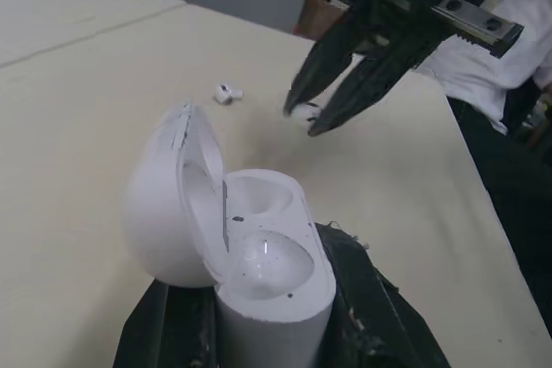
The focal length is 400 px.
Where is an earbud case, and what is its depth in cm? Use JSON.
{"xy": [236, 233], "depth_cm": 7.6}
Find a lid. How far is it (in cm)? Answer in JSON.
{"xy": [166, 233], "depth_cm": 6.1}
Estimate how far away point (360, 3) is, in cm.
19.9
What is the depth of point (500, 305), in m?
0.217
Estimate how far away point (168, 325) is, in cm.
6.1
